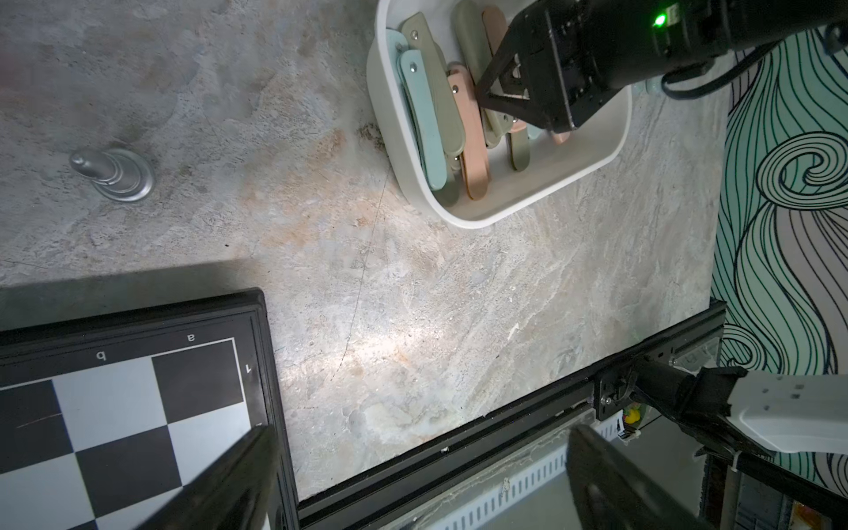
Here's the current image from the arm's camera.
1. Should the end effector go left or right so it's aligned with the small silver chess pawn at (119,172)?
left
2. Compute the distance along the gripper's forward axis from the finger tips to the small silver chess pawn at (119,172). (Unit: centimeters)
10
